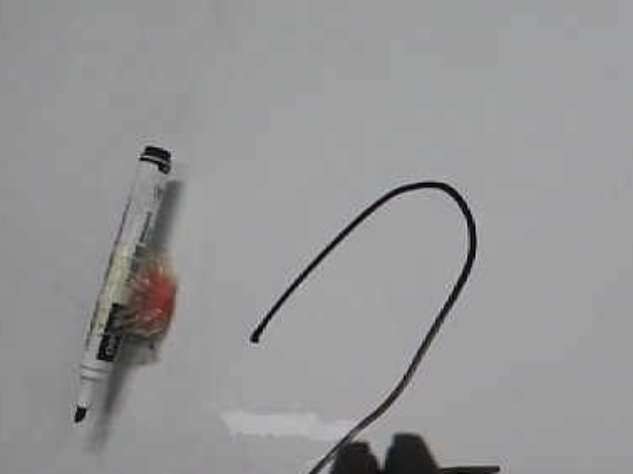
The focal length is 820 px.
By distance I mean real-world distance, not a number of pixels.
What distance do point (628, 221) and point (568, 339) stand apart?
0.05 meters

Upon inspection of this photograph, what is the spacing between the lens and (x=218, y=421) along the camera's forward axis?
0.38 metres

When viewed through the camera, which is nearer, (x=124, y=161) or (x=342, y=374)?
(x=342, y=374)

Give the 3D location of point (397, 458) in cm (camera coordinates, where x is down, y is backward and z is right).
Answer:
(2.9, -10.5, 1.1)

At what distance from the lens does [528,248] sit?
0.32 metres

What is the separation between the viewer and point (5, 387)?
18.01 inches

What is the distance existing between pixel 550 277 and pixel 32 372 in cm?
28.3

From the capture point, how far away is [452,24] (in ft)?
1.21

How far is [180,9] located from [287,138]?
0.376ft

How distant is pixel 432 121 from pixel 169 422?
0.19 meters

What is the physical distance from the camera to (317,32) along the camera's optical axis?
41.1 cm

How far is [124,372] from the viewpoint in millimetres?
417

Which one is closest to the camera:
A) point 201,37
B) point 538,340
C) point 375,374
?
point 538,340

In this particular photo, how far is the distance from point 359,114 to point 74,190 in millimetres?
180

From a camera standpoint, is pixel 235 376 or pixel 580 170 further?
pixel 235 376

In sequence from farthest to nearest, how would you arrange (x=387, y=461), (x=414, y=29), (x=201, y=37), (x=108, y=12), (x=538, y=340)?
1. (x=108, y=12)
2. (x=201, y=37)
3. (x=414, y=29)
4. (x=538, y=340)
5. (x=387, y=461)

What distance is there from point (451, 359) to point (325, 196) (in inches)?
3.98

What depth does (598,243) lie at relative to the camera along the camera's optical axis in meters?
0.31

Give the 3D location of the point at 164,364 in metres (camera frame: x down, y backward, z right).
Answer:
(0.062, -0.404, -0.073)

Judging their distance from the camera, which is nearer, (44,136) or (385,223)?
(385,223)

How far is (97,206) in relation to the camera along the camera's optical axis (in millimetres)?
460

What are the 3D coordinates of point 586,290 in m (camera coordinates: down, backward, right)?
(0.020, -0.306, 0.103)

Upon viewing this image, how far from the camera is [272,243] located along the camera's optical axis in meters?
0.39
